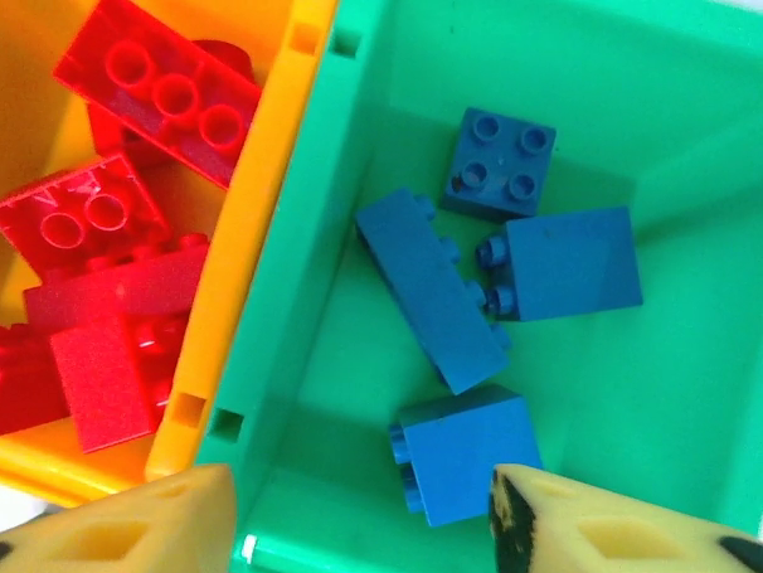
Prompt: Ranked by vertical place in the image, with rank 1 nearest the top edge, which of the blue brick at (440,305) or the red lego at (181,100) has the higher-numbered rank?
Response: the blue brick

Prompt: If the blue brick at (440,305) is dragged toward the red lego at (181,100), which side of the blue brick at (440,305) leads, right or left?
Response: left

Prompt: Project the centers of the red lego at (181,100) and the blue brick at (440,305) onto the image's horizontal axis. Which end of the resulting interval, left or right, comes from the red lego at (181,100)?
Response: left

